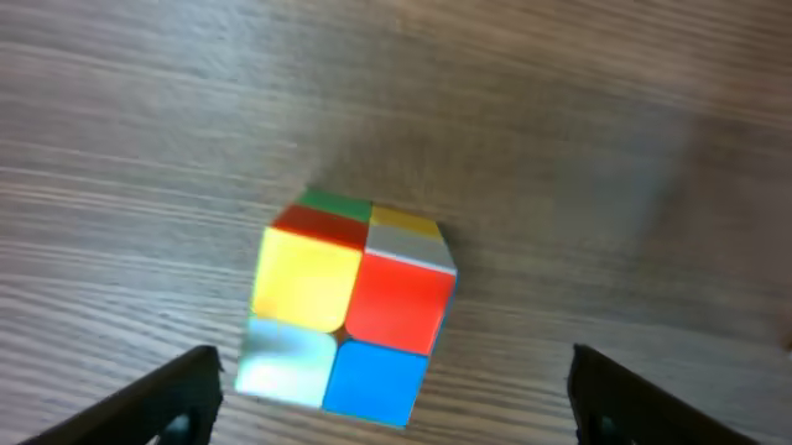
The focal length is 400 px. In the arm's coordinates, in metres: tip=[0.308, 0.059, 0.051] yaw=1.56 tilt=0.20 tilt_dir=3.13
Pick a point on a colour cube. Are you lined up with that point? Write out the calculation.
Colour cube: pixel (353, 303)
Going straight down, the gripper lands at: (393, 346)
Error right in the picture ~ -0.010 m
Error up in the picture ~ 0.012 m
Picture right, in the arm's axes = (cos(yaw), sin(yaw)) = (cos(1.56), sin(1.56)) = (0.011, 1.000)
Picture up, in the arm's axes = (-sin(yaw), cos(yaw)) = (-1.000, 0.011)
Move = error right * picture right + error up * picture up = -0.010 * (0.011, 1.000) + 0.012 * (-1.000, 0.011) = (-0.012, -0.010) m
Target = tip + move = (0.308, 0.059) + (-0.012, -0.010) = (0.296, 0.049) m
Length of the move = sqrt((-0.012)**2 + (-0.010)**2) = 0.016 m
Lined up (within 0.02 m)? 0.016 < 0.02, so yes
